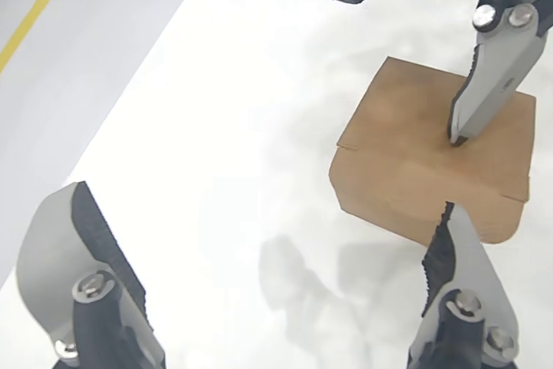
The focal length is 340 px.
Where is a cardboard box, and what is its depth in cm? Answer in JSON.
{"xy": [395, 171], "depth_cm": 16.5}
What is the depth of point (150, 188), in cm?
30.8
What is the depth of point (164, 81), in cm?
33.3
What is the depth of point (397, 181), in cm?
16.5
